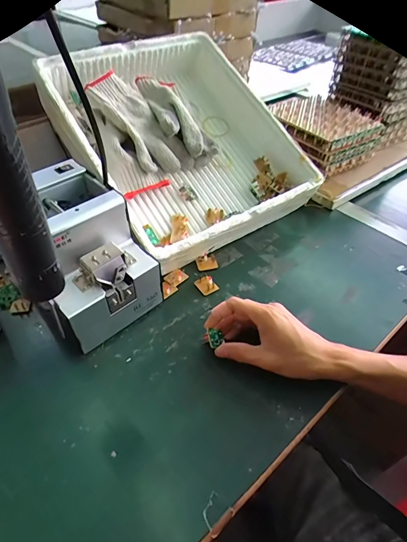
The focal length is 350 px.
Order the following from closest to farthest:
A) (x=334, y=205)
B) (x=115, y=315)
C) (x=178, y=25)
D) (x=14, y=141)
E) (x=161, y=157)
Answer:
(x=14, y=141), (x=115, y=315), (x=161, y=157), (x=334, y=205), (x=178, y=25)

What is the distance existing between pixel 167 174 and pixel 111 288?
0.803 feet

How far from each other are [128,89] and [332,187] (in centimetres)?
39.9

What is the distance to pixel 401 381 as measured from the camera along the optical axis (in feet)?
1.182

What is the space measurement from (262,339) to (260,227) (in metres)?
0.249

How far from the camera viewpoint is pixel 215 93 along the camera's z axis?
2.142 feet

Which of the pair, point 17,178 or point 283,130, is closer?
point 17,178

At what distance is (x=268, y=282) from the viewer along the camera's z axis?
50.4 centimetres

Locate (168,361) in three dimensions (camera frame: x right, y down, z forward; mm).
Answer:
(-42, 109, 416)

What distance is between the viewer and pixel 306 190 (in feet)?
1.777

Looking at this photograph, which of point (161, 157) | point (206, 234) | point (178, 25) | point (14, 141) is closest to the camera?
point (14, 141)

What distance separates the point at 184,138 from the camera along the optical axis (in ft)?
1.831

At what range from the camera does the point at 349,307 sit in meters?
0.648

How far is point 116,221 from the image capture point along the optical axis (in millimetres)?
430

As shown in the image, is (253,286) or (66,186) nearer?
(66,186)

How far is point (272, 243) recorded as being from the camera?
1.828ft

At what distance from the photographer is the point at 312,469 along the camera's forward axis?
53.8cm

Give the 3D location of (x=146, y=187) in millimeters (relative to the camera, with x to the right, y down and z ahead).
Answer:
(-88, -128, 533)

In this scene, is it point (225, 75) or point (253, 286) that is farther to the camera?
point (225, 75)

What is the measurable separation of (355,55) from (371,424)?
0.937 m

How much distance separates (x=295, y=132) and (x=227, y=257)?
0.279 meters

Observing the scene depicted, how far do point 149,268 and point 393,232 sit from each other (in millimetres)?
422

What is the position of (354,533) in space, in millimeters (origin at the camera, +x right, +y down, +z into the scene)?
(207, 358, 473)
